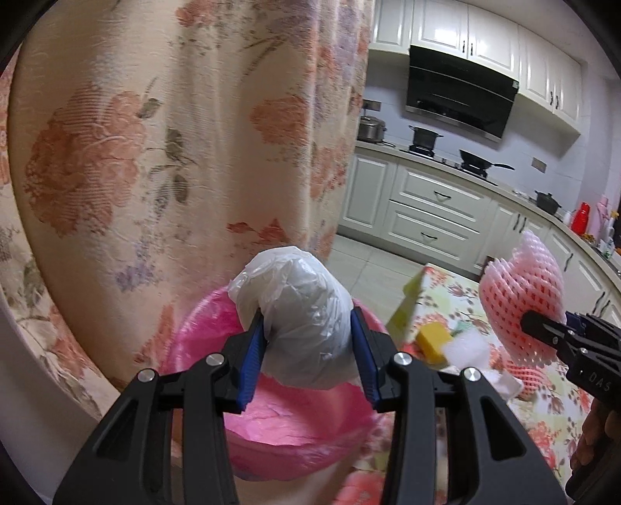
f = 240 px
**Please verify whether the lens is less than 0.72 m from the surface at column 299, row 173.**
Yes

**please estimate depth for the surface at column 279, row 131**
Approx. 0.259 m

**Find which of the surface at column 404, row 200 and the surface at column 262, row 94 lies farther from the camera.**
The surface at column 404, row 200

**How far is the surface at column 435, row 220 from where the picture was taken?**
Approx. 1.552 m

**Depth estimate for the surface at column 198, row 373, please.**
Approx. 0.068 m

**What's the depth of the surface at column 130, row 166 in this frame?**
Approx. 0.121 m

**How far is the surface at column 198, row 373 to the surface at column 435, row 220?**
Approx. 1.788 m

